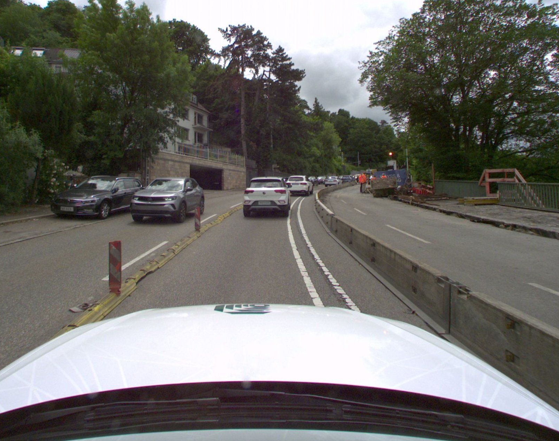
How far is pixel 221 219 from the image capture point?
39.5ft

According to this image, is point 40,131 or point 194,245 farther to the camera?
point 40,131

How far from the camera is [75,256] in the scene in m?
6.14

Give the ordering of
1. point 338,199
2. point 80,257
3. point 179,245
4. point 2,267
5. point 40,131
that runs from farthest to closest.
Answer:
point 338,199
point 40,131
point 179,245
point 80,257
point 2,267

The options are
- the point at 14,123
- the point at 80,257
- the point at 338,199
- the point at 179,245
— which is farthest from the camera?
the point at 338,199

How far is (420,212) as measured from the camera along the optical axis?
51.1 feet

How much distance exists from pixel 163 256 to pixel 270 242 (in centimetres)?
280

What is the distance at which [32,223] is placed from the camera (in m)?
9.45

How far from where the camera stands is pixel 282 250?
7.22m

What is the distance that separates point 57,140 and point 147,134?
6.60 metres

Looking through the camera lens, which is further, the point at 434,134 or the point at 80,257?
the point at 434,134

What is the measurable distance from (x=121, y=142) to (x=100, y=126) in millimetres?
1456

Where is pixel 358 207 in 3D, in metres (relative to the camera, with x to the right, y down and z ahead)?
(3.73, -0.69, 17.29)

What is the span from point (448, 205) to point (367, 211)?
15.3 feet

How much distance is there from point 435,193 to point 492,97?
22.4 feet

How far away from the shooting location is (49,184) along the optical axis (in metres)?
13.0

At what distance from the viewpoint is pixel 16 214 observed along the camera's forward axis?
1076 centimetres

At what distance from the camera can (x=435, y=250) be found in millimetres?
7658

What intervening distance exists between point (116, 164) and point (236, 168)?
1778cm

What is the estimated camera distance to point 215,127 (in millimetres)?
58579

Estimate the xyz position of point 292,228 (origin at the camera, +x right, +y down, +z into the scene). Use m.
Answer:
(0.33, 0.19, 10.39)

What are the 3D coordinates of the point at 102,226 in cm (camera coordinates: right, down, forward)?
(-545, 19, 989)
